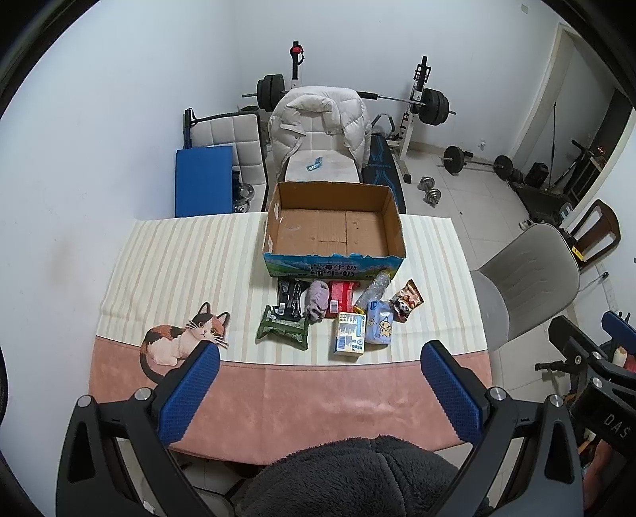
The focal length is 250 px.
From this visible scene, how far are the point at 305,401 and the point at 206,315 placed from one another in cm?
33.5

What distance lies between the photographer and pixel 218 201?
107.3cm

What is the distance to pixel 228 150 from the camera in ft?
3.449

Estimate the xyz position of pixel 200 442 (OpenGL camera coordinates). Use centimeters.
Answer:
(-28.4, -41.4, -42.4)

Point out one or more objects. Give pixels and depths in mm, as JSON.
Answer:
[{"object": "crumpled plastic bottle", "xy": [374, 287], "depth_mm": 593}, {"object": "white jacket", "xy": [356, 123], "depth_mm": 1264}, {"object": "black pack", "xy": [289, 294], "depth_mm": 607}, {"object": "green pack", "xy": [283, 327], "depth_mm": 540}, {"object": "table", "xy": [178, 255], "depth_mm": 682}, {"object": "blue tissue pack", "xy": [380, 327], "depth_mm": 552}]

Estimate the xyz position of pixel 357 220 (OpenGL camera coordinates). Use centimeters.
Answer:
(12.0, 15.2, -74.7)

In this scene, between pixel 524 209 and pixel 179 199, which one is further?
pixel 524 209

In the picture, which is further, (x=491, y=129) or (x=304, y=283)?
(x=491, y=129)

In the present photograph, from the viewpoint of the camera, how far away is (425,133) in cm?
207.7

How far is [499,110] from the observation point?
1629 mm

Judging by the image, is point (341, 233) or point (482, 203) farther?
point (482, 203)

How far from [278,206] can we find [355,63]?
178.8 centimetres

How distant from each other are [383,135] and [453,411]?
2.451 metres

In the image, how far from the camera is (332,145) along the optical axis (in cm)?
141.6

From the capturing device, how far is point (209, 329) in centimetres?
57.2

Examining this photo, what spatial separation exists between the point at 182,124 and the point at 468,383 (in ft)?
4.537

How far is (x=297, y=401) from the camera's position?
496 millimetres

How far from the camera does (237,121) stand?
1.000 meters
